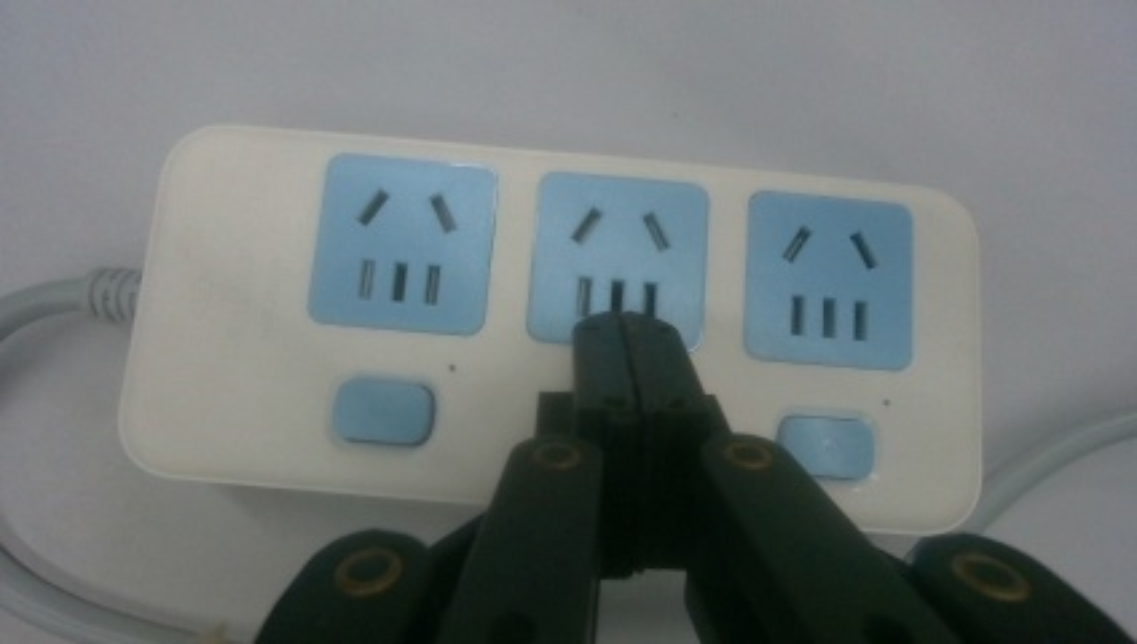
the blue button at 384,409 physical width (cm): 1.1
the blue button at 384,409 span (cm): 1.7
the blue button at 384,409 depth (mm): 103
